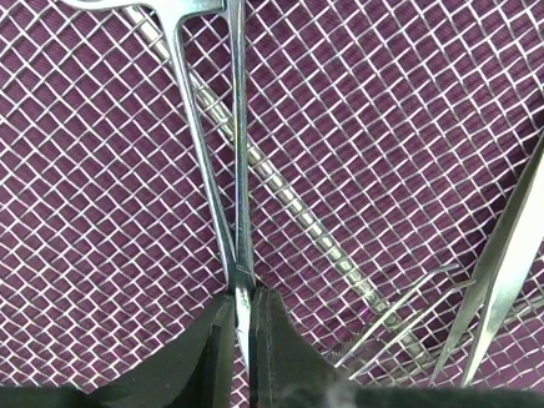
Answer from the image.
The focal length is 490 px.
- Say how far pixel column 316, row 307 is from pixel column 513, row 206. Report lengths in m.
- approx. 0.064 metres
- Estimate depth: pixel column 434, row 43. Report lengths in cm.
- approx. 12.1 centimetres
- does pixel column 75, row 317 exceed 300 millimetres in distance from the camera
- no
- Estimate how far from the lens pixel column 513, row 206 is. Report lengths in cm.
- approx. 13.4 centimetres
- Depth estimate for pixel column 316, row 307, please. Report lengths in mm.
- approx. 152 millimetres
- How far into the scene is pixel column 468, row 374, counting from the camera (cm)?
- approx. 14.2 centimetres
